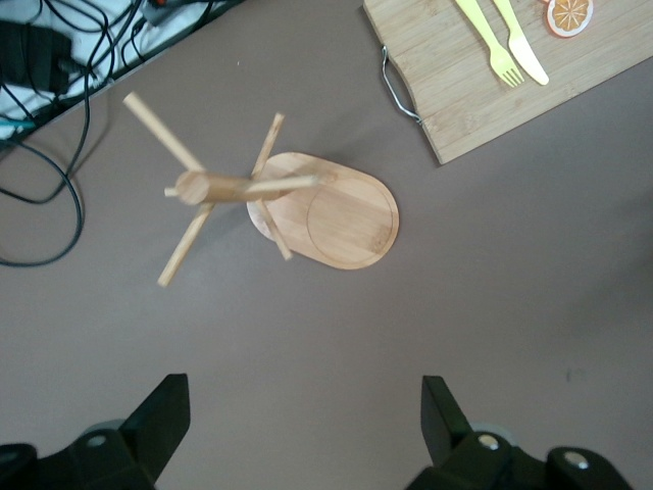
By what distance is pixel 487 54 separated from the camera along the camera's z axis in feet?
1.678

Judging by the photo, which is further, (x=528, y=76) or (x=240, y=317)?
(x=240, y=317)

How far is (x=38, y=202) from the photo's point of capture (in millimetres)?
591

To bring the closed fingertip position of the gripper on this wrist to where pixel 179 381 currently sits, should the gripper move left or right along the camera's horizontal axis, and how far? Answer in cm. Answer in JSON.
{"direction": "left", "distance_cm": 4.5}

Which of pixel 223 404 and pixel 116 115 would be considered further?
pixel 223 404

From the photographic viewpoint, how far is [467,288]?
56.8 centimetres

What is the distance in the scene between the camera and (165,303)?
59.9cm

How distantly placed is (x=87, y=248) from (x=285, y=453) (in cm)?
44.0

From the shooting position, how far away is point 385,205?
552mm

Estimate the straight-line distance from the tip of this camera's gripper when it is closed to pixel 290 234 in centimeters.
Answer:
41.1

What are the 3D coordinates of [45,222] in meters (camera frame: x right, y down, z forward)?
(-0.432, -0.042, 0.595)

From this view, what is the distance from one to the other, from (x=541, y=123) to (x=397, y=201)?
22.0 cm

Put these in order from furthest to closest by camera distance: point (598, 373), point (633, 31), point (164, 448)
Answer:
point (598, 373)
point (633, 31)
point (164, 448)

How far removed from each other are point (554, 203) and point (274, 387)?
1.595ft

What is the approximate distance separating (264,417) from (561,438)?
0.449m

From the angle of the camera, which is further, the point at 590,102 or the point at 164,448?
the point at 590,102

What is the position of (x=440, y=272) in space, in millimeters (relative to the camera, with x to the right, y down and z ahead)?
(159, 32, 568)

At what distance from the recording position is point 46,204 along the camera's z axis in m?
0.591

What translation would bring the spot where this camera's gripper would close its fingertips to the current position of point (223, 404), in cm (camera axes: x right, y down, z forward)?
(-15.4, 18.0, 44.9)

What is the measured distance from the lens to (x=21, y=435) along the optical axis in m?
0.641

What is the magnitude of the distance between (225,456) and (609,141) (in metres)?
0.730

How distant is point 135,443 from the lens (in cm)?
11.4

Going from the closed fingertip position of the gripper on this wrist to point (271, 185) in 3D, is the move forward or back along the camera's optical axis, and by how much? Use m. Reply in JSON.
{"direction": "forward", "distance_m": 0.158}

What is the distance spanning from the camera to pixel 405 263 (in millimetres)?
570

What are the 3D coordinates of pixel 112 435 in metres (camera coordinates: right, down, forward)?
(-0.060, 0.052, 0.109)

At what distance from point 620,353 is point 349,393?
1.304 ft

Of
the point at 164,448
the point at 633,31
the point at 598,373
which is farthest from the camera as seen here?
the point at 598,373
